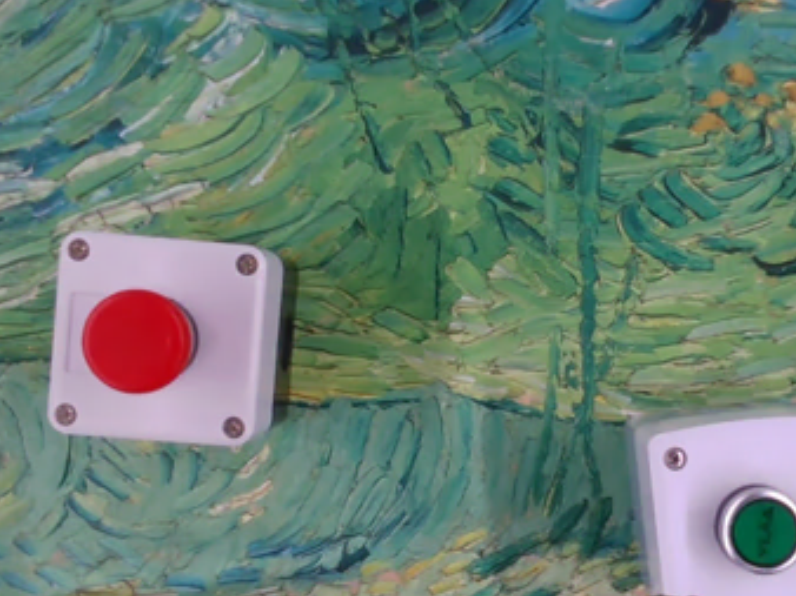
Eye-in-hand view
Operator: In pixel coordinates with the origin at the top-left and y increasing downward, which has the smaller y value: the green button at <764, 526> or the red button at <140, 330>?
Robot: the red button
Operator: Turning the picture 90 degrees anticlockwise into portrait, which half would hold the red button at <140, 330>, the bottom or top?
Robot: bottom
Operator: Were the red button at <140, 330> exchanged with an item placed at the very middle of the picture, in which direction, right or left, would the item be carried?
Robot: left
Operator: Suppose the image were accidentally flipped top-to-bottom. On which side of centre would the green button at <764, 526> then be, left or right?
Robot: right
